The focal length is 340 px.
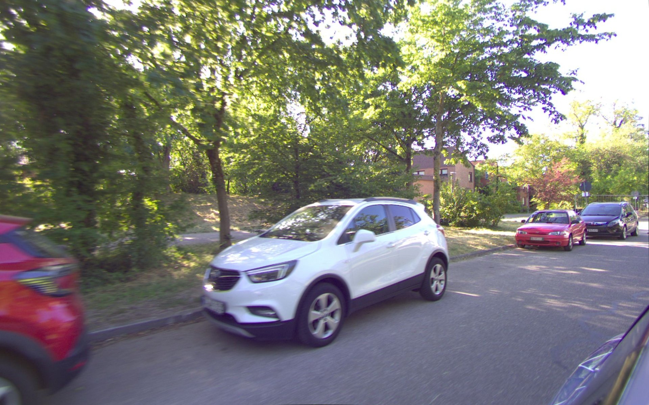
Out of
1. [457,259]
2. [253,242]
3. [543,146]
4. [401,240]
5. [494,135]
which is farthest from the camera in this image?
[543,146]

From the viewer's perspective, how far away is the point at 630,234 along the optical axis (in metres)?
16.3

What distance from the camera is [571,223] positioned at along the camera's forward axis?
37.6ft

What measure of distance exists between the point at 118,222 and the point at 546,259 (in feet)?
36.1

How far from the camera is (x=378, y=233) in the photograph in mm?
4654

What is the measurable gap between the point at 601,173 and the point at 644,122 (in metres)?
7.89

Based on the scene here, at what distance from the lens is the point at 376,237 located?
452cm

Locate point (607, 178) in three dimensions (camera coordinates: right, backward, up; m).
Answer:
(30.49, -35.63, 2.03)

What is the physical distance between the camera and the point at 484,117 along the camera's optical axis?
656 inches

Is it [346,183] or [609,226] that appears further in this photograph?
[609,226]

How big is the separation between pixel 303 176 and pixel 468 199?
35.6ft

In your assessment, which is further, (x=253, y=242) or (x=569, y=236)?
(x=569, y=236)

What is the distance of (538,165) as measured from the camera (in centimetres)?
3893

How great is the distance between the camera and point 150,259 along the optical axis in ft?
21.9

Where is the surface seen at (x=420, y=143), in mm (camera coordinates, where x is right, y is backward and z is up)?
(5499, -18334, 2916)

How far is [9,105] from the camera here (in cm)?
481

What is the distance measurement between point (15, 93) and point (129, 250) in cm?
300

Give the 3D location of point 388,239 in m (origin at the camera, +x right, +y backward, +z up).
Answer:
(0.93, -4.61, -0.54)

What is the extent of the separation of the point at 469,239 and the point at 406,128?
6926mm

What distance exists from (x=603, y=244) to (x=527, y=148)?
2937 cm

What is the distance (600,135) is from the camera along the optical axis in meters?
35.2

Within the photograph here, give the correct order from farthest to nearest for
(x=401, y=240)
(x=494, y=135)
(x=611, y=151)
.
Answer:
(x=611, y=151), (x=494, y=135), (x=401, y=240)

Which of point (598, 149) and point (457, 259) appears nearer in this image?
point (457, 259)
